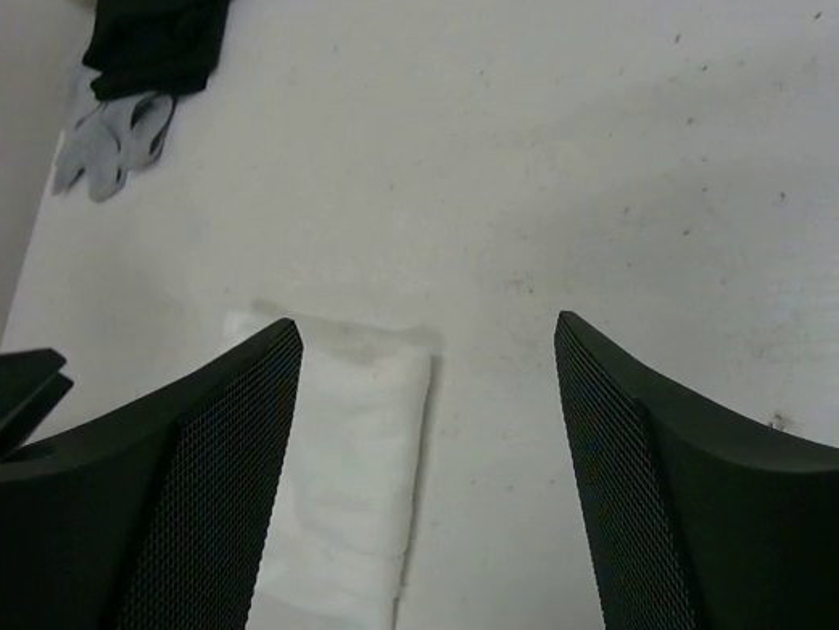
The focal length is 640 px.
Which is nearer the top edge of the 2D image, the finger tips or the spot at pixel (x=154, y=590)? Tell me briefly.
The finger tips are nearer the top of the 2D image than the spot at pixel (x=154, y=590).

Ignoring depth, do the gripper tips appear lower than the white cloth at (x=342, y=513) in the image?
no

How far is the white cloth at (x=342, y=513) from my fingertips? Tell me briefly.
roughly 19.7 centimetres

